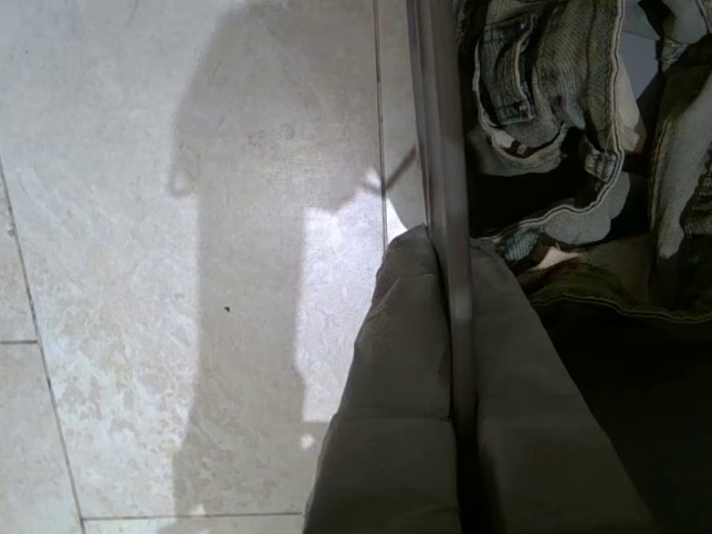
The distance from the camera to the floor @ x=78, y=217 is fifty-six centimetres.
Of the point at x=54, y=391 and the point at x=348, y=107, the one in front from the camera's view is the point at x=348, y=107.
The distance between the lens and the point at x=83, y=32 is fifty-two centimetres.
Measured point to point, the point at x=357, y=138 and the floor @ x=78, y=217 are twenty-seven centimetres apart.
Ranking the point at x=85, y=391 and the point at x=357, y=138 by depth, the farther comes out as the point at x=85, y=391.
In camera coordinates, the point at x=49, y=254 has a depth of fifty-seven centimetres.
